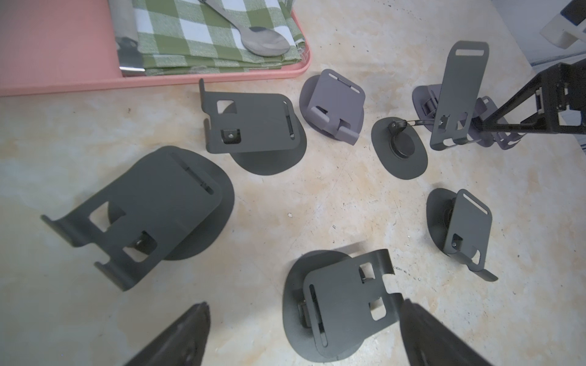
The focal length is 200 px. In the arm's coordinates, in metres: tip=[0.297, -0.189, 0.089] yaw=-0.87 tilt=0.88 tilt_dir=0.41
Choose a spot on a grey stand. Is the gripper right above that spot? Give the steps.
Grey stand: pixel (165, 199)
Spot straight below the gripper: (268, 296)
Offset right in the picture ≈ -0.079 m
Offset up in the picture ≈ 0.061 m
Picture right, in the arm's axes = (cos(yaw), sin(yaw)) = (cos(-0.87), sin(-0.87)) = (0.645, -0.764)
Picture up, in the arm's axes = (-sin(yaw), cos(yaw)) = (0.764, 0.645)
Move = offset right * picture right + offset up * picture up = -0.079 * (0.645, -0.764) + 0.061 * (0.764, 0.645) = (-0.004, 0.100) m
Goal = tip + move = (0.297, -0.189) + (-0.004, 0.100) = (0.293, -0.089) m
Distance to move = sqrt((-0.004)^2 + 0.100^2) = 0.100 m
Lined up (within 0.02 m)? 0.100 >= 0.02, so no
